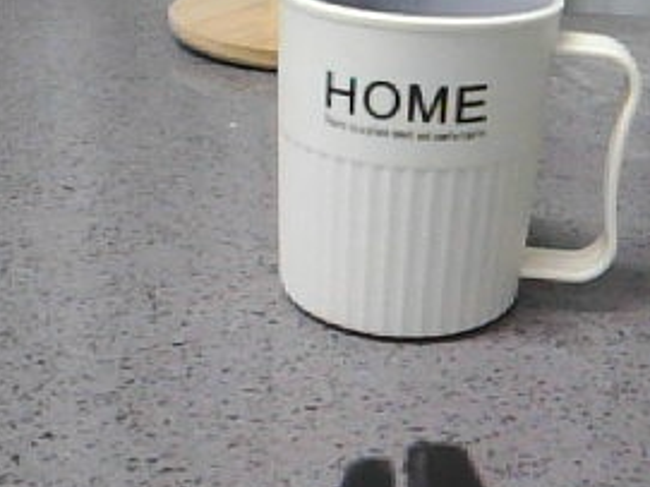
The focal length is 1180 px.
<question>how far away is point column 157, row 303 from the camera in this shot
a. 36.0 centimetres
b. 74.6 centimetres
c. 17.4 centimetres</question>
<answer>a</answer>
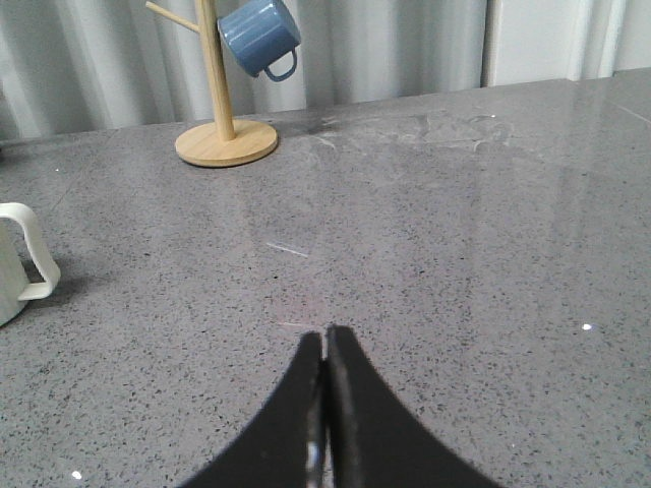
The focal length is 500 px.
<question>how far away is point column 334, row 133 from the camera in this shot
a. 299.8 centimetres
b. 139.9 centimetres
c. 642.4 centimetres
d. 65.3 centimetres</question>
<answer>d</answer>
